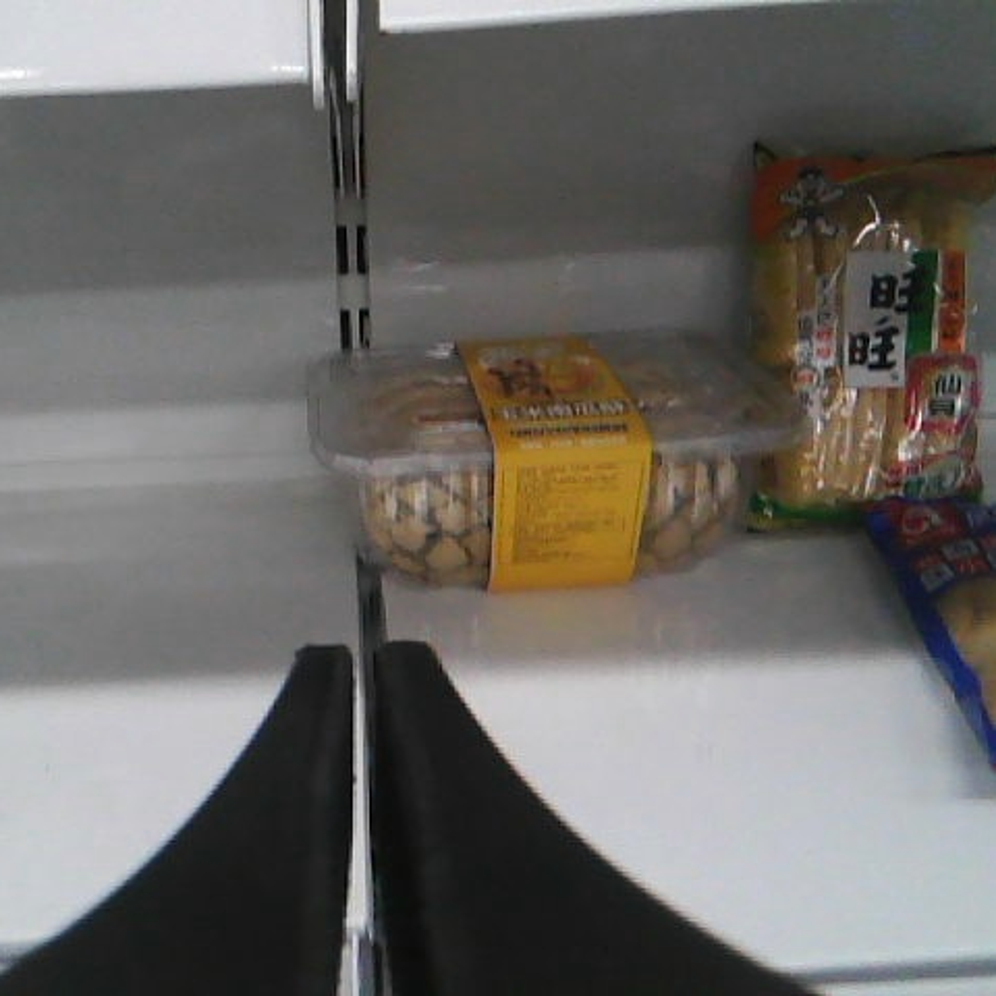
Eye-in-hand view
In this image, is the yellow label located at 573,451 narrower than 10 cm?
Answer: Yes
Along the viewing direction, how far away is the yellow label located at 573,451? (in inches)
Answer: About 18.7 in from the camera.
